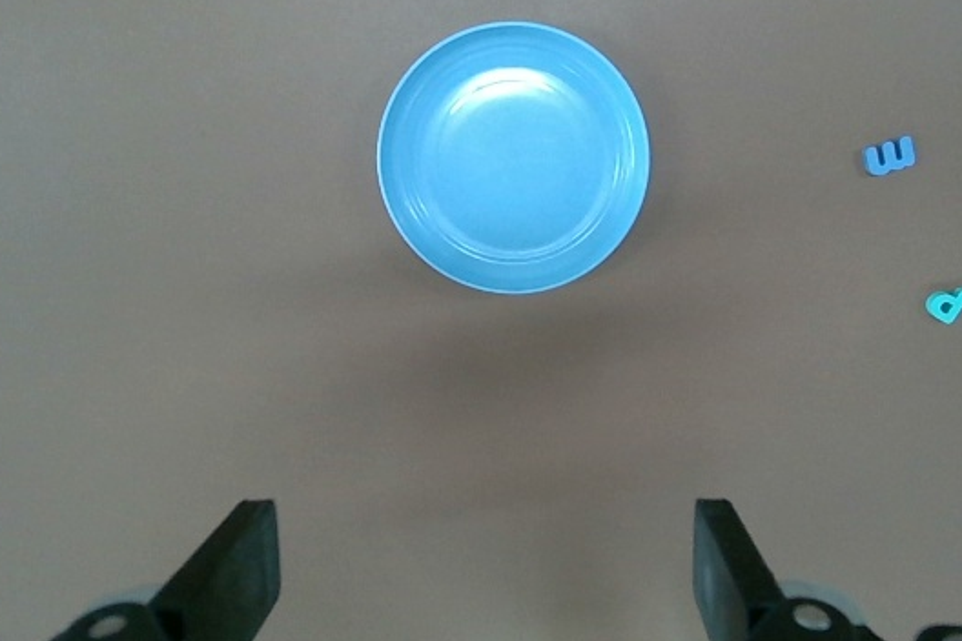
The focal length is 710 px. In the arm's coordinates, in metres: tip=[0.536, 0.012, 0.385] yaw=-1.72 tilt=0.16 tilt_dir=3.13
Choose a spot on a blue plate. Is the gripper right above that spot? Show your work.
Blue plate: at (512, 144)
Going straight down, the gripper lands at: (506, 205)
Error right in the picture: about 0.006 m
Error up in the picture: about 0.046 m
Picture right, in the arm's axes = (cos(yaw), sin(yaw)) = (cos(-1.72), sin(-1.72)) = (-0.149, -0.989)
Picture up, in the arm's axes = (-sin(yaw), cos(yaw)) = (0.989, -0.149)
Move = error right * picture right + error up * picture up = 0.006 * (-0.149, -0.989) + 0.046 * (0.989, -0.149) = (0.045, -0.013) m
Goal = tip + move = (0.536, 0.012) + (0.045, -0.013) = (0.581, -0.001) m
Distance to move = sqrt(0.045^2 + (-0.013)^2) = 0.047 m
Lined up (within 0.02 m)? 0.047 >= 0.02, so no
